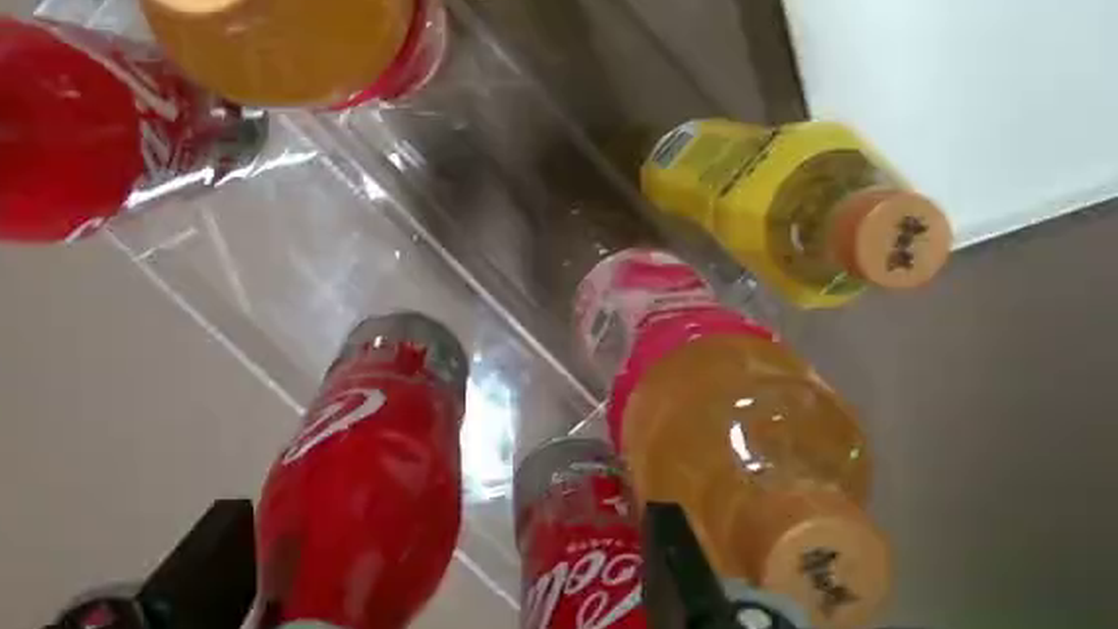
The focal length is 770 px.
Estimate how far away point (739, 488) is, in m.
0.19
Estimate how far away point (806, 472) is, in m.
0.19
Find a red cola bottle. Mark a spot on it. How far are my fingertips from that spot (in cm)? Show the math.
Where the fingertips would meet: pixel (452, 521), depth ≈ 15.6 cm
Red cola bottle: pixel (6, 126), depth ≈ 14.1 cm
Ahead = object depth - fingertip depth = 14.1 - 15.6 = -1.5 cm
Right of the fingertips ≈ -8.2 cm
Down from the fingertips ≈ -7.8 cm
Total distance = √(ahead² + right² + down²) = √((-1.5)² + (-8.2)² + (-7.8)²) = 11.4 cm
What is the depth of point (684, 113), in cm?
42.8
